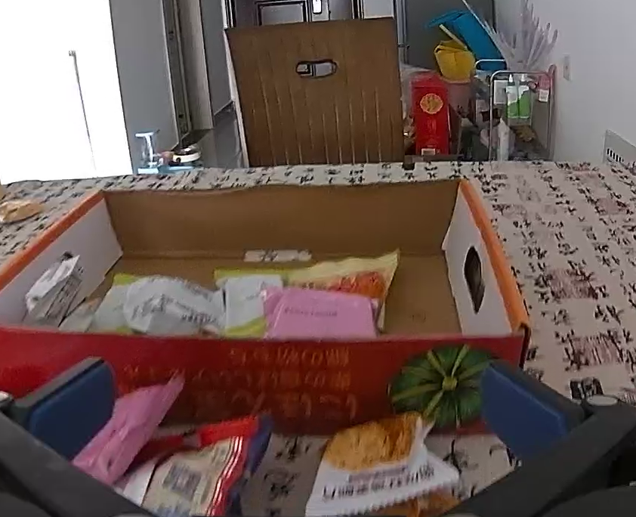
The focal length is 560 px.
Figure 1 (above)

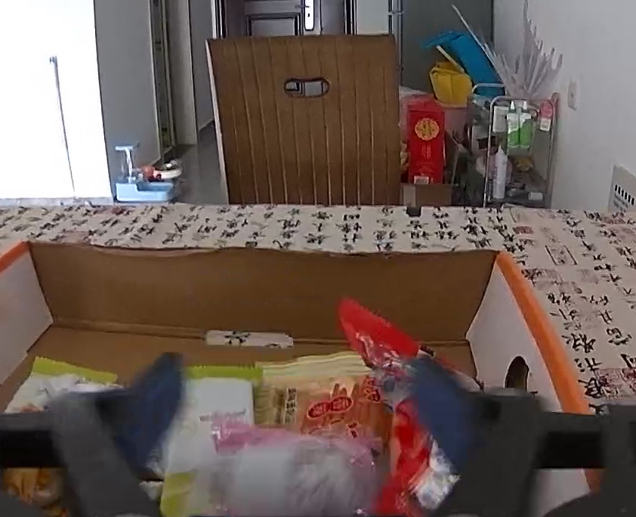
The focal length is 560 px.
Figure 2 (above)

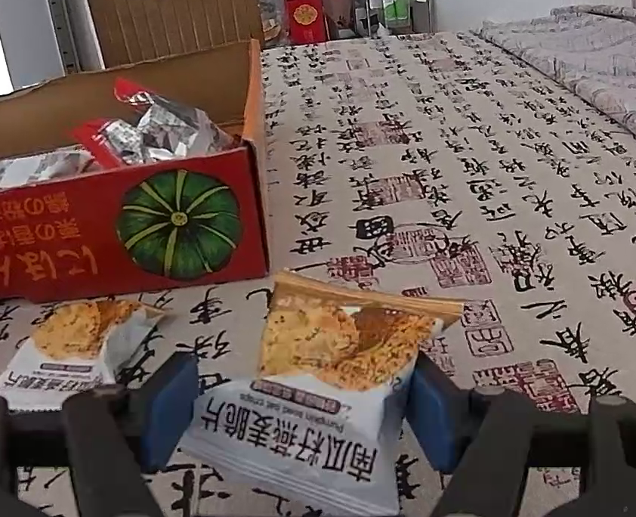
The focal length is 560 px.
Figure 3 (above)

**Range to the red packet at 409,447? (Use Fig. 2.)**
0.18 m

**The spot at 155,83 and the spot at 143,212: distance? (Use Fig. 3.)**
0.22 m

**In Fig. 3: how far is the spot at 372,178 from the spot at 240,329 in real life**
0.15 m

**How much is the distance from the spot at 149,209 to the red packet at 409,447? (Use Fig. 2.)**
0.50 m

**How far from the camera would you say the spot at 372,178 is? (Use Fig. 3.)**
0.35 m

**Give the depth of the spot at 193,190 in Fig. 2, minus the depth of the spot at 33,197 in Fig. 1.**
2.37 m

